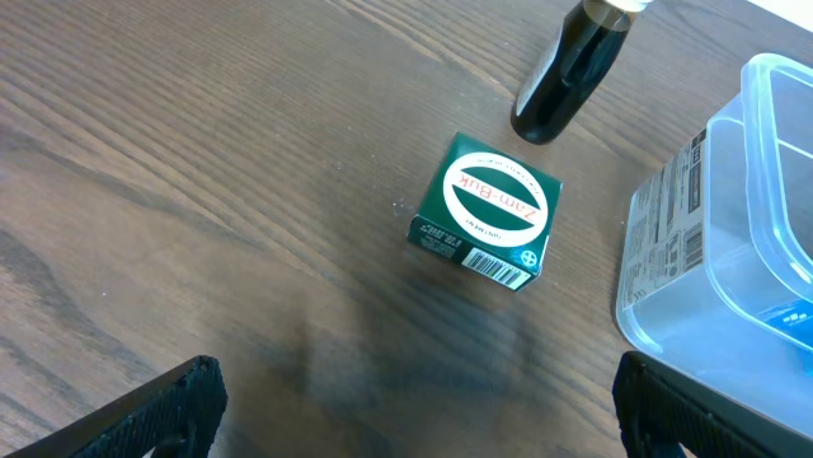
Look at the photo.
**Question:** Width of the green square box please. Answer in cm.
**Answer:** 6.3

**Question:** Nearer to camera: the container near (715, 299), or the green square box?
**Answer:** container

**Question:** Along the viewing direction, how far away is the small bottle, in cm?
**Answer:** 21.6

**Question:** Next, the distance between the small bottle near (577, 59) and the container near (715, 299). Answer in cm.
**Answer:** 13.3

